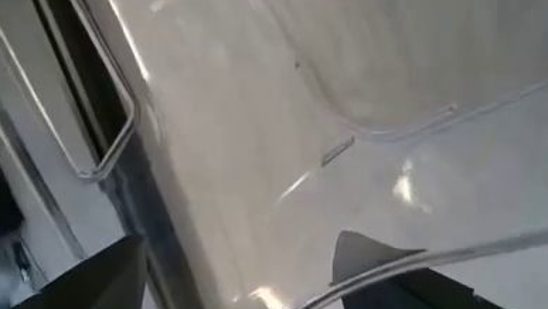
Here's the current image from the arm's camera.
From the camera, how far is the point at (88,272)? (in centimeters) Close to 8 cm.
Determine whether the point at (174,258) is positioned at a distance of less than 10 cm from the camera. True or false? False.
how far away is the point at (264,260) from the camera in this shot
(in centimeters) Its depth is about 22 cm.
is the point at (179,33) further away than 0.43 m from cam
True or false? False.
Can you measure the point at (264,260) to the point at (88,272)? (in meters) It comes to 0.15 m.
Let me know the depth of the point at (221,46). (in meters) Roughly 0.19 m from the viewpoint.
